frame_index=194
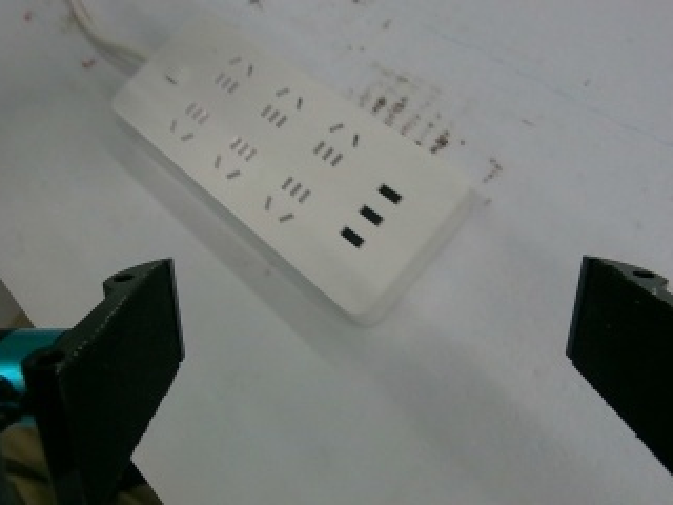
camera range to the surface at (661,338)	7.6 cm.
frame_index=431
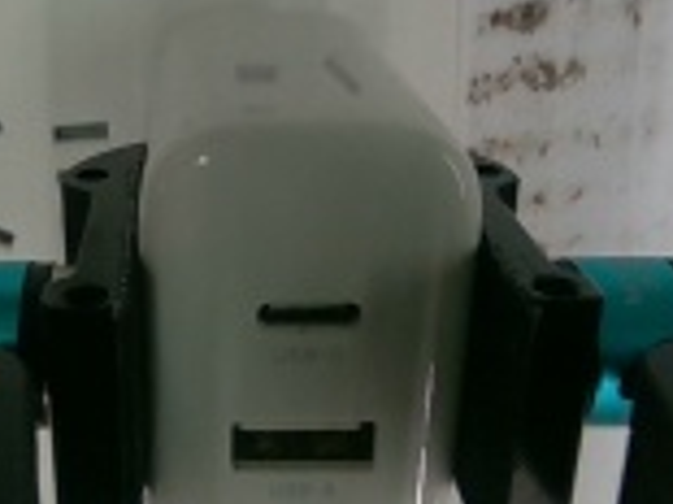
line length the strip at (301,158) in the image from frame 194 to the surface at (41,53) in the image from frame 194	27.1 cm.
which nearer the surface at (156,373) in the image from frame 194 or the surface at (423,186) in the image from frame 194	The surface at (156,373) in the image from frame 194.
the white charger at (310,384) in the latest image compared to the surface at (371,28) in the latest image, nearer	The white charger at (310,384) in the latest image.
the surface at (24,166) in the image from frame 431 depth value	12.6 cm.
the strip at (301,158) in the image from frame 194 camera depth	23.9 cm.
